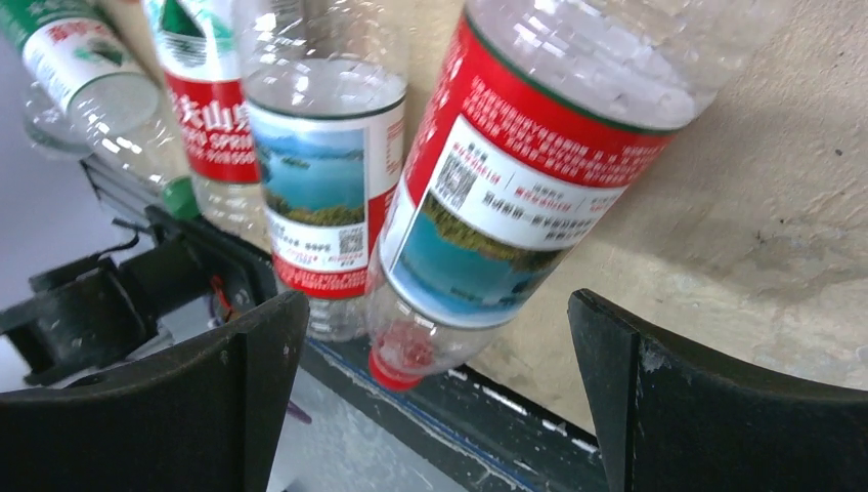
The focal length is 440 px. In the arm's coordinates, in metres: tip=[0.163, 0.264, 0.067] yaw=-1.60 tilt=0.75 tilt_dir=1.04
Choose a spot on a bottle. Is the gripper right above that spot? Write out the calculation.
Bottle: pixel (576, 79)
Going straight down, the gripper lands at: (437, 299)
Error right in the picture ~ 0.040 m
Error up in the picture ~ 0.076 m
Picture right, in the arm's axes = (cos(yaw), sin(yaw)) = (cos(-1.60), sin(-1.60)) = (-0.029, -1.000)
Picture up, in the arm's axes = (-sin(yaw), cos(yaw)) = (1.000, -0.029)
Move = error right * picture right + error up * picture up = 0.040 * (-0.029, -1.000) + 0.076 * (1.000, -0.029) = (0.075, -0.042) m
Target = tip + move = (0.163, 0.264) + (0.075, -0.042) = (0.238, 0.222) m
Length of the move = sqrt(0.075**2 + (-0.042)**2) = 0.086 m
Lined up (within 0.02 m)? 0.086 >= 0.02, so no
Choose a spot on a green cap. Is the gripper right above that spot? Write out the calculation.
Green cap: pixel (179, 200)
Going straight down, the gripper lands at: (437, 299)
Error right in the picture ~ -0.252 m
Error up in the picture ~ -0.041 m (measured parallel to the ground, though from here the point appears above the landing spot)
Picture right, in the arm's axes = (cos(yaw), sin(yaw)) = (cos(-1.60), sin(-1.60)) = (-0.029, -1.000)
Picture up, in the arm's axes = (-sin(yaw), cos(yaw)) = (1.000, -0.029)
Move = error right * picture right + error up * picture up = -0.252 * (-0.029, -1.000) + (-0.041) * (1.000, -0.029) = (-0.034, 0.253) m
Target = tip + move = (0.163, 0.264) + (-0.034, 0.253) = (0.129, 0.517) m
Length of the move = sqrt((-0.034)**2 + 0.253**2) = 0.255 m
Lined up (within 0.02 m)? 0.255 >= 0.02, so no
